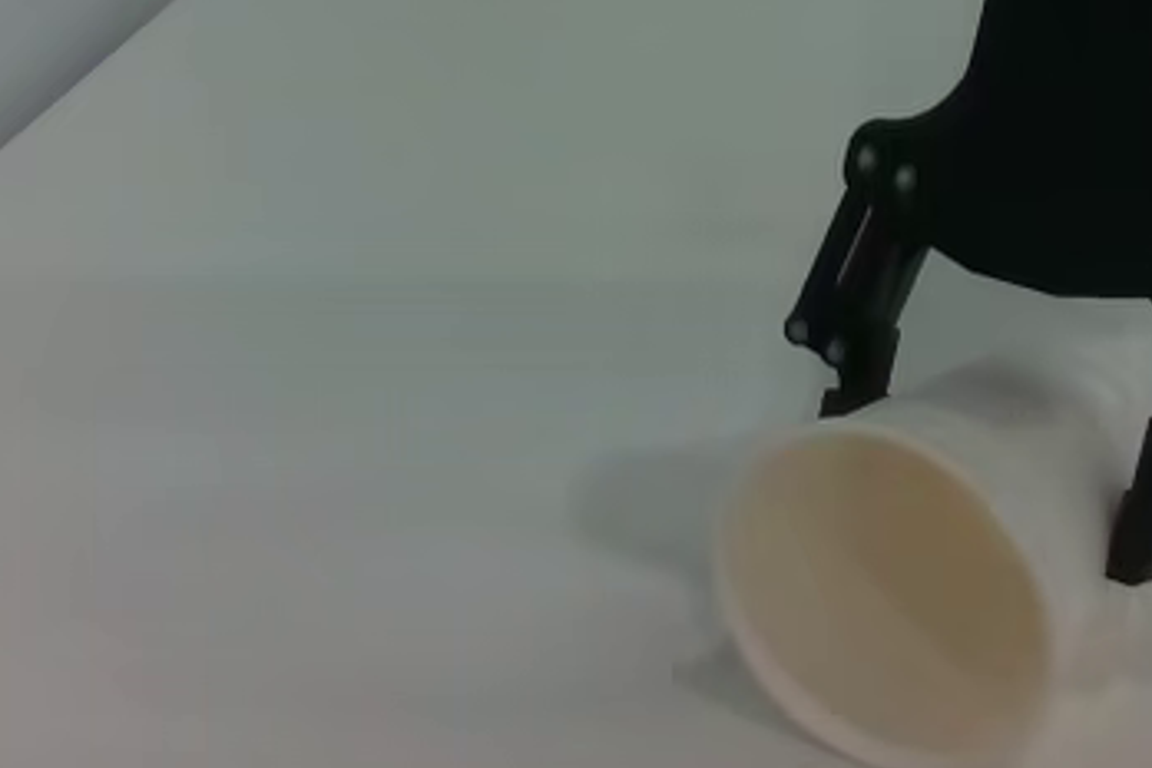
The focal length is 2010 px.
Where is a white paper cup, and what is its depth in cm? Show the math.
Pixel: (908, 547)
Edge pixels: (741, 655), (1109, 524)
Size in pixels = sqrt((1109 - 741)**2 + (655 - 524)**2) = 391 px
True size ~ 8.2 cm
Distance from the camera = focal length * true size / size in pixels = 2010 * 8.2 / 391 = 42.2 cm
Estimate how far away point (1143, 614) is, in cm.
44.7
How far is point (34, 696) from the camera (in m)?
0.447
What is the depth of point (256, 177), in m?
0.708
